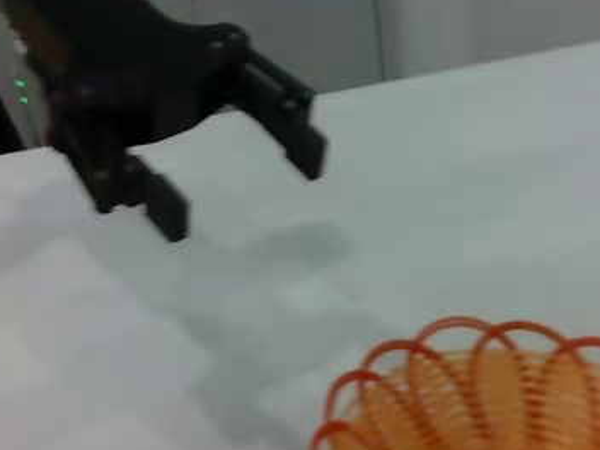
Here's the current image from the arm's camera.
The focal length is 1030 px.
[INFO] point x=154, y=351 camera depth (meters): 0.519
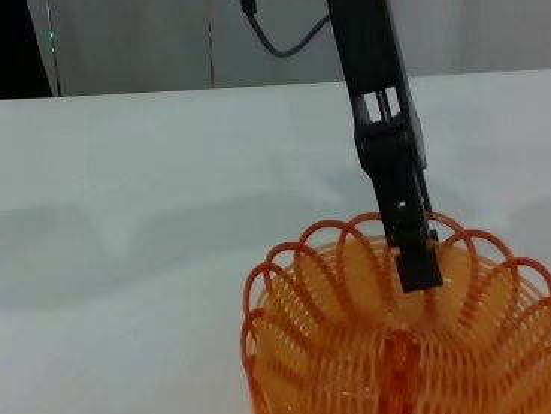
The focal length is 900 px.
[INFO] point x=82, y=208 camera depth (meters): 0.582
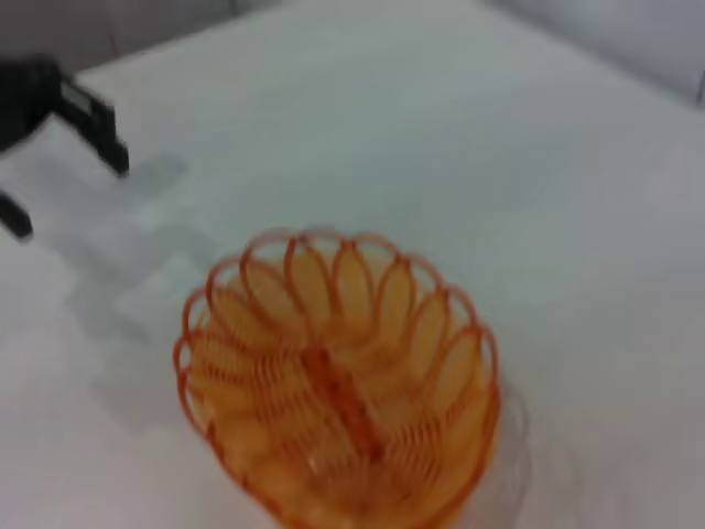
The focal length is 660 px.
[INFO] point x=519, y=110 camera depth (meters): 0.549
